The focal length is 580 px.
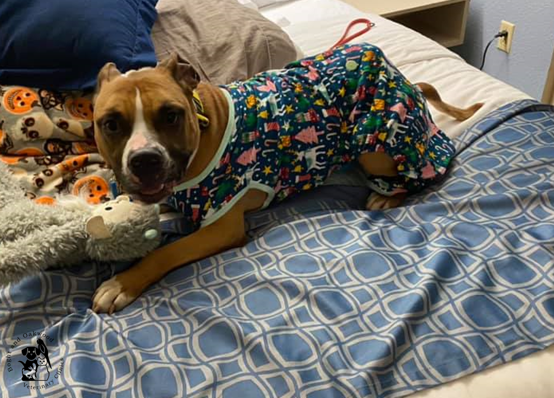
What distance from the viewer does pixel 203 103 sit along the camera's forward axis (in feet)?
4.20

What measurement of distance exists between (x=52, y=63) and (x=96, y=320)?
70cm

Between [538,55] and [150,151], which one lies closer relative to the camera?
[150,151]

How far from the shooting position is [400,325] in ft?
3.37

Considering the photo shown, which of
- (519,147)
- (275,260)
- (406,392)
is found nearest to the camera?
(406,392)

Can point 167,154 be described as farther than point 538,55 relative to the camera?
No

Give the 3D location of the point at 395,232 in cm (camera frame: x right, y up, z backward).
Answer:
(26, -7, -127)

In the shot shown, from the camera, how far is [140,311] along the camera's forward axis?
110cm

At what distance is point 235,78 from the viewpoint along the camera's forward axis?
1.65m

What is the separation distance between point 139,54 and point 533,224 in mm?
1034

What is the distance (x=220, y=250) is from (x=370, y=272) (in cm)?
33

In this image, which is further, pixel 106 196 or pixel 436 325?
pixel 106 196

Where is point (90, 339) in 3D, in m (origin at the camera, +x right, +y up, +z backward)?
(-0.33, -0.25, -1.02)

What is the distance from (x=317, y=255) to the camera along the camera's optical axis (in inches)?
47.3

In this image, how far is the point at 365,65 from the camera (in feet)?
4.65

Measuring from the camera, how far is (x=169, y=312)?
1.09 metres

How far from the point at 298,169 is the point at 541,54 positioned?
5.55ft

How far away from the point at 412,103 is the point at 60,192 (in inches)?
34.1

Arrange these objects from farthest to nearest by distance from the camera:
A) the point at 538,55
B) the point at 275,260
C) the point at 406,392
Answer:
the point at 538,55 > the point at 275,260 > the point at 406,392

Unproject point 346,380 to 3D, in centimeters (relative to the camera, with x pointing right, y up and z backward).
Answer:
(12, -30, -96)

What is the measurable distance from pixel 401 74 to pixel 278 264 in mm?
639

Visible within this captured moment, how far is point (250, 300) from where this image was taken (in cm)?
111

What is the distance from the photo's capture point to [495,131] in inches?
62.3
